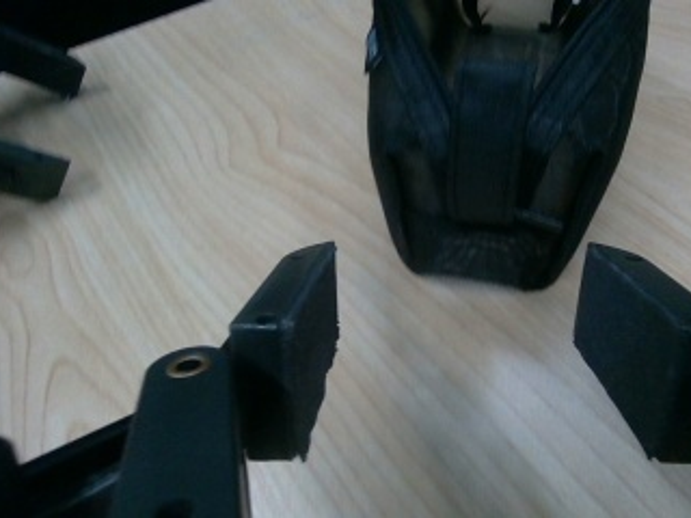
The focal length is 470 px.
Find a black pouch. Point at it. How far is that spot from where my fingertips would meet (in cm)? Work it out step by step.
Where the fingertips would meet: at (448, 286), depth ~ 11.2 cm
Black pouch: at (502, 102), depth ~ 11.5 cm
Forward = object depth - fingertip depth = 11.5 - 11.2 = 0.3 cm
Right of the fingertips ~ 1.3 cm
Down from the fingertips ~ -4.5 cm
Straight-line distance = sqrt(forward**2 + right**2 + down**2) = sqrt(0.3**2 + 1.3**2 + (-4.5)**2) = 4.7 cm
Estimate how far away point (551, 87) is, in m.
0.12
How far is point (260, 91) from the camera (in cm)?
26.6
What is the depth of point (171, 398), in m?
0.06
